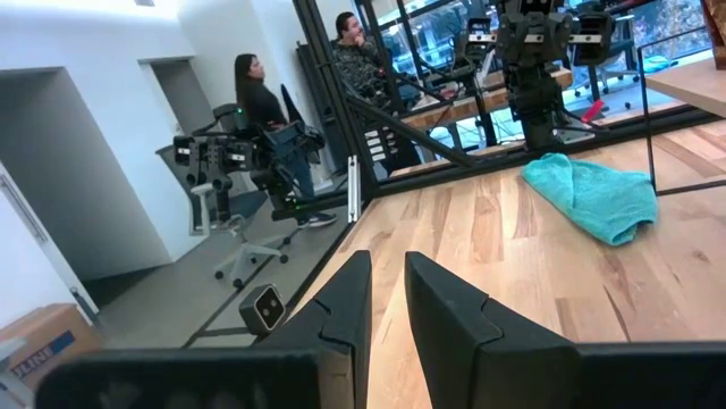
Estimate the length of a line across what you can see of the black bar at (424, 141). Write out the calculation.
Physical size: about 28.3 cm
Endpoints: (348, 102), (471, 165)
Size in pixels = sqrt((471 - 348)^2 + (165 - 102)^2) = 138 px
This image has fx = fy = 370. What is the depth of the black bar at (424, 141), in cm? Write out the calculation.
Distance from the camera = focal length * physical size / size in pixels = 370 * 28.3 / 138 = 75.9 cm
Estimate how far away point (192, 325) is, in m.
2.492
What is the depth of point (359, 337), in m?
0.062
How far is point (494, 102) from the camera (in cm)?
161.9
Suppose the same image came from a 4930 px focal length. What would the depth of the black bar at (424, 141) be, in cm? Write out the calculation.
Distance from the camera = focal length * physical size / size in pixels = 4930 * 28.3 / 138 = 1011.0 cm
